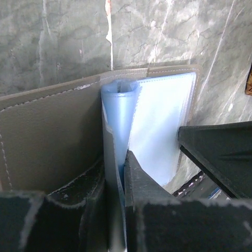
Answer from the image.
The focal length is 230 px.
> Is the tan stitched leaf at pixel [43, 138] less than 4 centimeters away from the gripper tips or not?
nope
